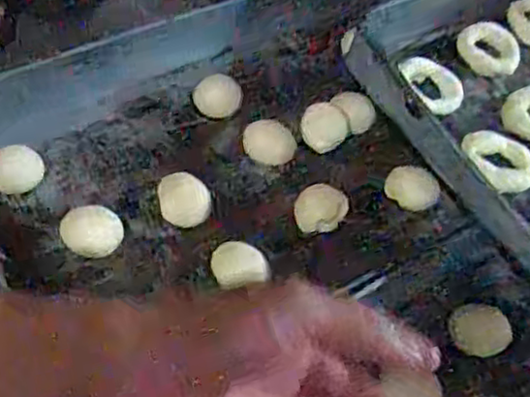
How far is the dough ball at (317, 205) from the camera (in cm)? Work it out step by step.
Opposite edges: (293, 208), (349, 208)
Physical span: about 6.0 cm
Apparent span = 349 - 293 = 56 px
Focal length: about 710 px
Depth = focal length * physical span / apparent span = 710 * 6.0 / 56 = 76.1 cm
